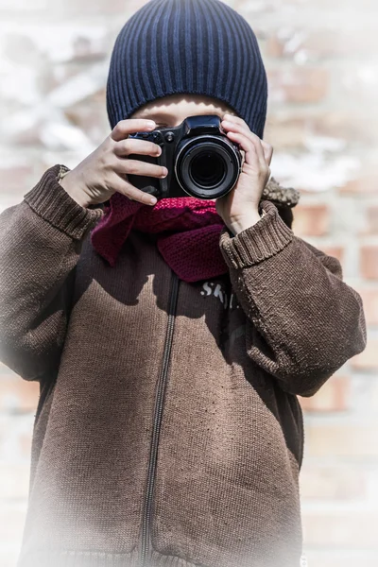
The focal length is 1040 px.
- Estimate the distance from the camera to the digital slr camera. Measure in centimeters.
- 108.8 centimeters
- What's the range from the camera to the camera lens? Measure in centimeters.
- 111.7 centimeters
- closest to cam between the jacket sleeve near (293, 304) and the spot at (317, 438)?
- The jacket sleeve near (293, 304)
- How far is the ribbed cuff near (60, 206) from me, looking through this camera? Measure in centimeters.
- 109.9 centimeters
